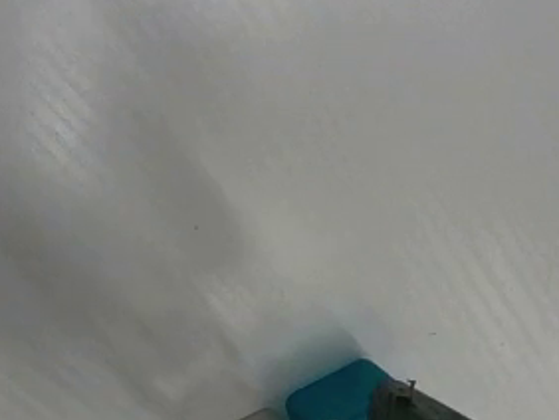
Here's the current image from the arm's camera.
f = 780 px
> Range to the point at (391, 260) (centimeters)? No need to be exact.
20 centimeters or so.
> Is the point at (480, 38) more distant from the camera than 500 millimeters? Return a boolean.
false
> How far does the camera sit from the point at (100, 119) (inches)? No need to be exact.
Somewhere near 6 inches.
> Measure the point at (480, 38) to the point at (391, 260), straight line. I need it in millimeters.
They're about 55 millimeters apart.
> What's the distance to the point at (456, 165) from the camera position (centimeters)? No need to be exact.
Around 20 centimeters.
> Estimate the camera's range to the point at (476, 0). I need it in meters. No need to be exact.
Roughly 0.19 meters.
